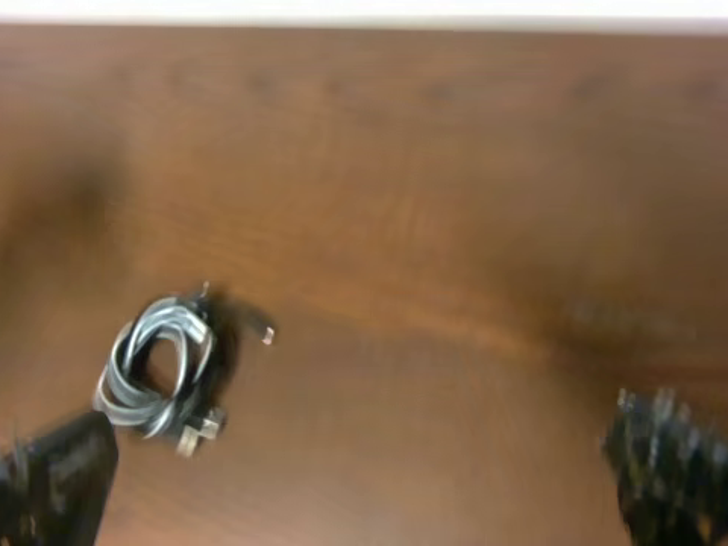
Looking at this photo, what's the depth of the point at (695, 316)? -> The depth of the point at (695, 316) is 334 millimetres.
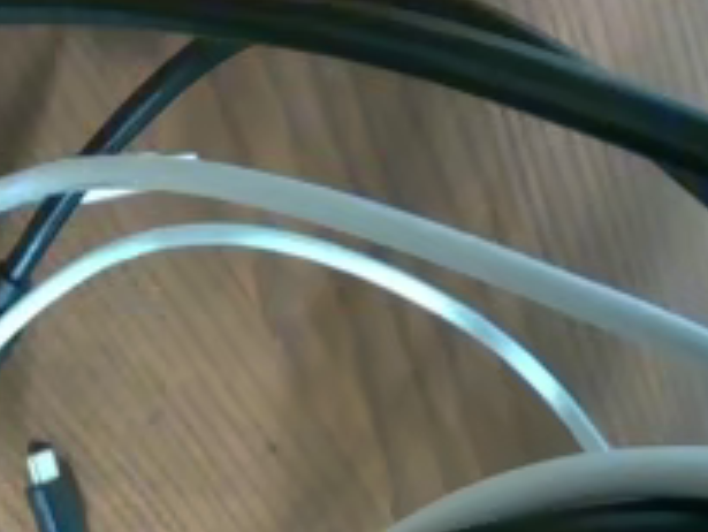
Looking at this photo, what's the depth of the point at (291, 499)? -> The depth of the point at (291, 499) is 298 millimetres.
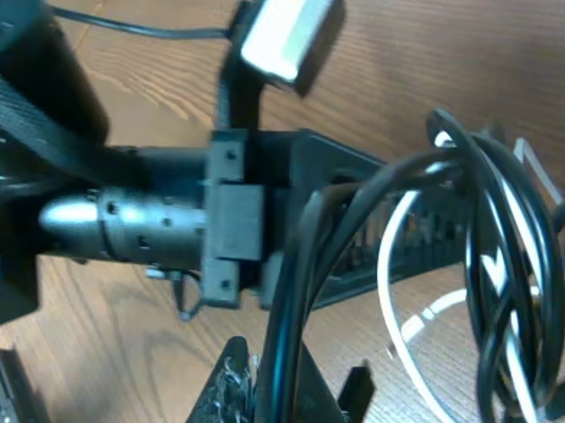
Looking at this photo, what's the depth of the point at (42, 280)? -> The depth of the point at (42, 280) is 626 millimetres.
